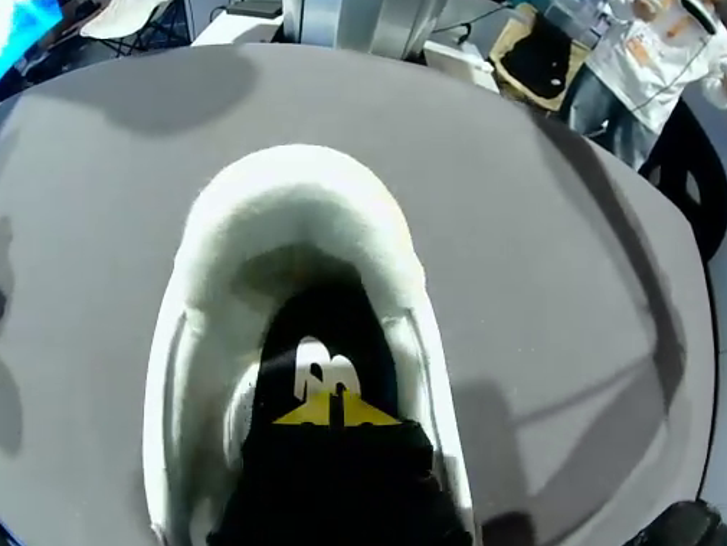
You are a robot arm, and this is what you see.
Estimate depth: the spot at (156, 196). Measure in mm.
roughly 160mm
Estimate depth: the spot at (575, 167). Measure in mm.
roughly 267mm
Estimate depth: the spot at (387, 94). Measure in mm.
roughly 233mm
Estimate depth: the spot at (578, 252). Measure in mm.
roughly 221mm
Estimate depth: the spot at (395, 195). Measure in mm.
roughly 195mm
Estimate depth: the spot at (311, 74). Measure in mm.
roughly 225mm
